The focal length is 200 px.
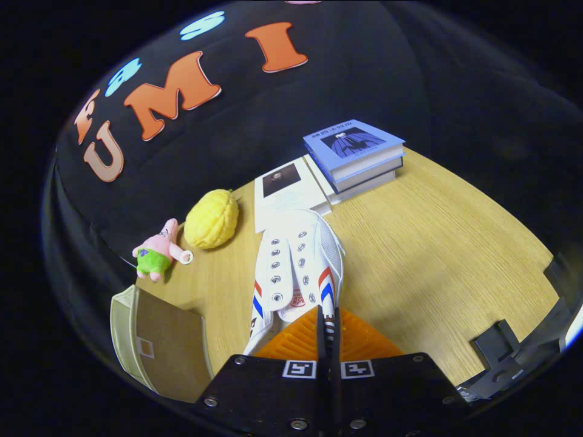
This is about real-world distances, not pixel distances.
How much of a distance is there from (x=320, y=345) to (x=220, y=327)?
1.039 feet

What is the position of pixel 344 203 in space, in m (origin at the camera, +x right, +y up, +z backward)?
(0.110, 0.037, -0.410)

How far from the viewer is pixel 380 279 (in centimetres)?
24.9

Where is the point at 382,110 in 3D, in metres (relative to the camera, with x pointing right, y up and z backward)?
(0.333, 0.506, -0.623)

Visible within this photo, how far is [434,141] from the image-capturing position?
67.8 cm

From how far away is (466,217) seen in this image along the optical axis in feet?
0.76

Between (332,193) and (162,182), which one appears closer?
(332,193)

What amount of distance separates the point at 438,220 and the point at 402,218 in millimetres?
65

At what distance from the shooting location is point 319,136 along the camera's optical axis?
49.6cm

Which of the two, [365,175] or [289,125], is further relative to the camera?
[289,125]

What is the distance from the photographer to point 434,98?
0.51m

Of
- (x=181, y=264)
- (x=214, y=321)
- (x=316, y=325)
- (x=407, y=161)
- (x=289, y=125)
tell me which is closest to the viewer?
(x=316, y=325)

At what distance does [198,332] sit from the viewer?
30.0cm

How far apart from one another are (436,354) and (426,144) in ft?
3.16

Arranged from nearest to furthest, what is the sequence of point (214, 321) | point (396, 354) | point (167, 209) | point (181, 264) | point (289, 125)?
1. point (396, 354)
2. point (214, 321)
3. point (181, 264)
4. point (289, 125)
5. point (167, 209)

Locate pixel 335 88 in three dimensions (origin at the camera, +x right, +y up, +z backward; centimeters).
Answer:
(12.8, 54.4, -56.5)

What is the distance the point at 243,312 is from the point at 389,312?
246 mm

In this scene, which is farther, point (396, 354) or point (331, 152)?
point (331, 152)

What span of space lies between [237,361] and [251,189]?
0.63 meters

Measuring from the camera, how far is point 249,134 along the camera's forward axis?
656mm

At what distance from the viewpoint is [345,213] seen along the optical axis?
38.5 cm

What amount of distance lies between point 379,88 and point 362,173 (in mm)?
556

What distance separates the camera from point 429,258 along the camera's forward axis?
22.8cm
